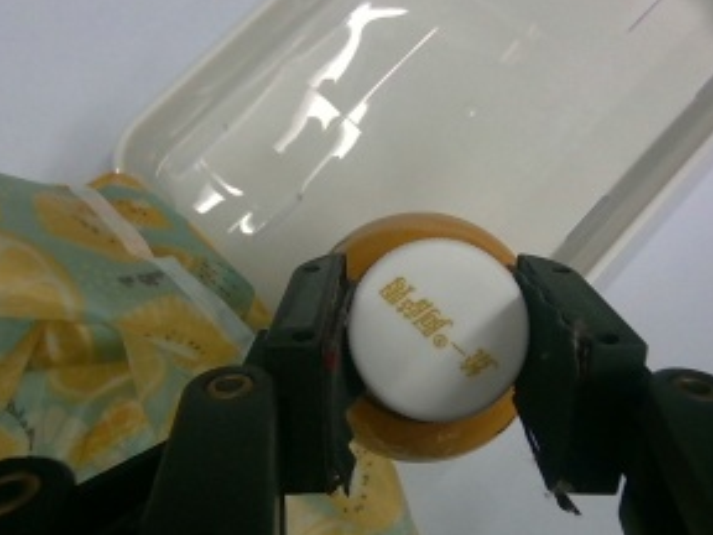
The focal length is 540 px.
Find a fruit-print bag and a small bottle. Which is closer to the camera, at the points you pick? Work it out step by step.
Fruit-print bag: pixel (50, 300), depth ≈ 14.1 cm
Small bottle: pixel (436, 313), depth ≈ 9.6 cm
Depths: 9.6 < 14.1
Closer to the camera: small bottle
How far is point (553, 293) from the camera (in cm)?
9.1
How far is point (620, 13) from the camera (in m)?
0.30
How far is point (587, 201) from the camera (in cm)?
29.5
